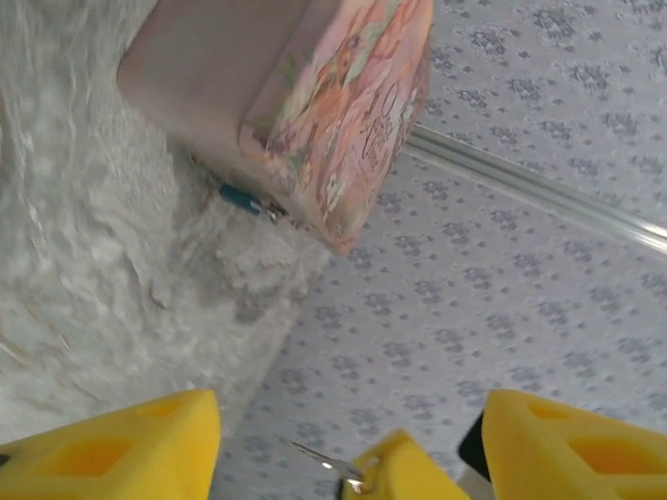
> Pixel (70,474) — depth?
Along the camera's viewing axis, pixel (70,474) is 67 millimetres out.
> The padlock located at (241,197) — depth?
Along the camera's viewing axis, the padlock located at (241,197) is 303 millimetres out.
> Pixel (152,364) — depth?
Along the camera's viewing axis, pixel (152,364) is 355 millimetres out.
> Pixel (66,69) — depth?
Along the camera's viewing axis, pixel (66,69) is 184 millimetres out.
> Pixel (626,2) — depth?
Along the camera's viewing axis, pixel (626,2) is 432 millimetres out.
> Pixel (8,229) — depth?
Along the camera's viewing axis, pixel (8,229) is 193 millimetres out.
